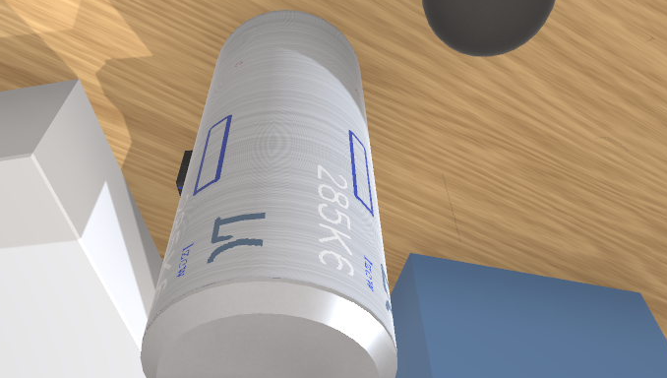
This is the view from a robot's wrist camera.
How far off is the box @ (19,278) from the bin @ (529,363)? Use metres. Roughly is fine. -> 0.20 m
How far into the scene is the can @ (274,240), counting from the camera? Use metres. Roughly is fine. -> 0.12 m
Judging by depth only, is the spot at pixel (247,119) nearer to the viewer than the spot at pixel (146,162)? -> yes
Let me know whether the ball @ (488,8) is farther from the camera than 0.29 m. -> no
